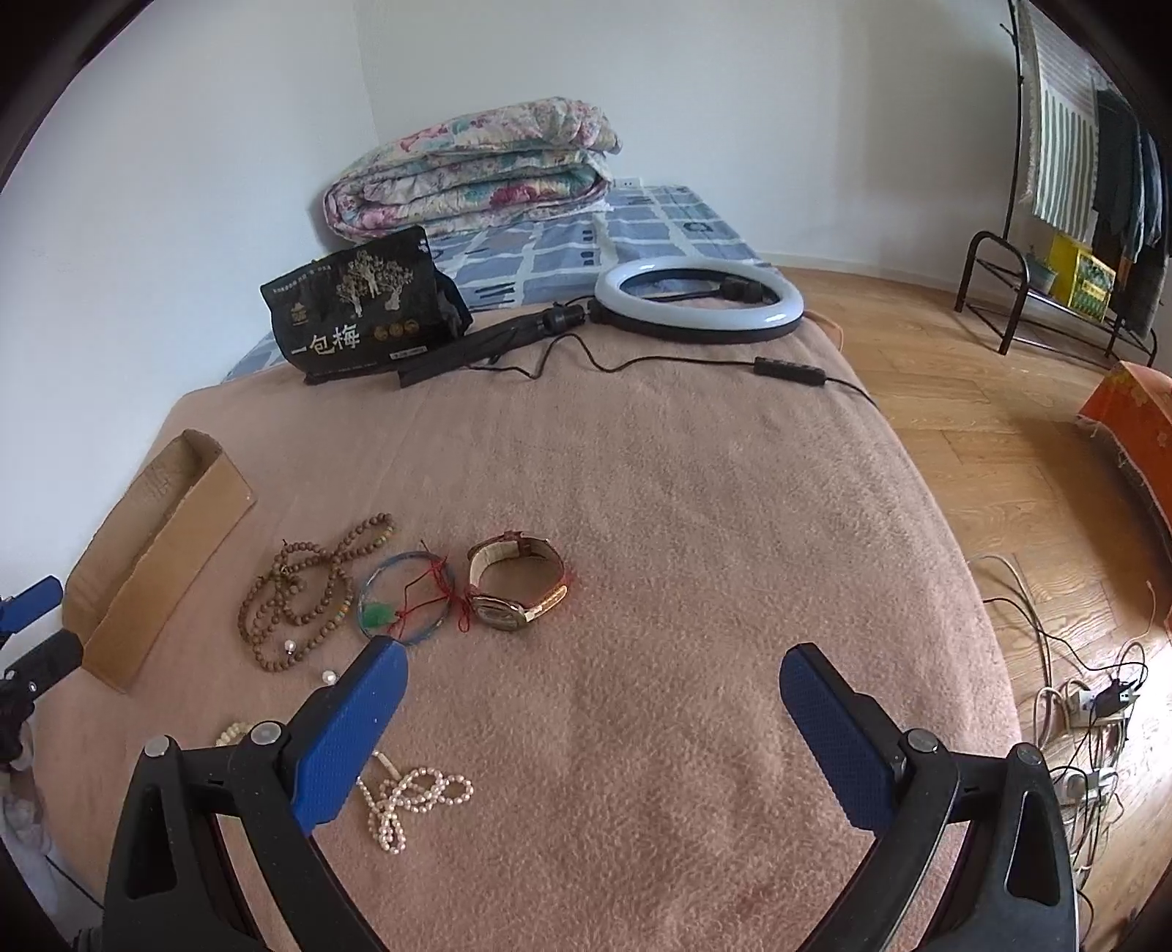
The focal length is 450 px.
Tell me the x, y and z of the watch as seen from the camera, in millimeters, with x forward, y right, z down.
(241, -48, 58)

